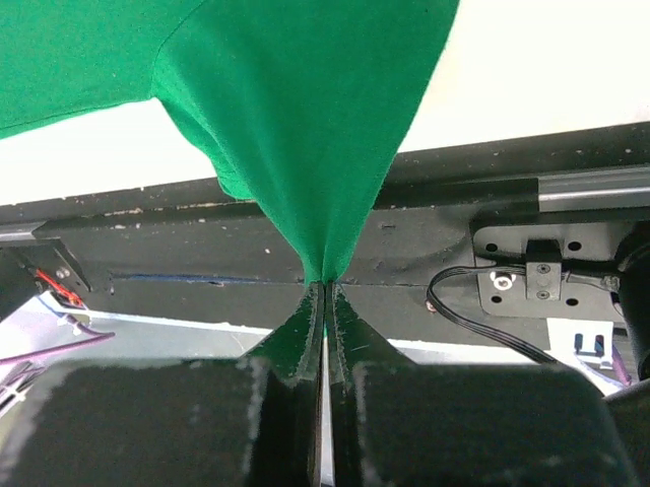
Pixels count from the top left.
Camera-to-point at (31,417) range?
=> 1.2 inches.
What's the camera's distance to the point at (510,220)?
=> 8.5 inches.
whether the point at (160,124) is farther from the viewer than the point at (197,310)
=> No.
Is the camera more than 40 inches away from the point at (116,315)?
=> No.
I'd like to know which is nearer the camera: the point at (180,151) or the point at (535,106).
=> The point at (535,106).
Distance from the point at (116,315) to the point at (180,151)?
=> 11.1 inches.
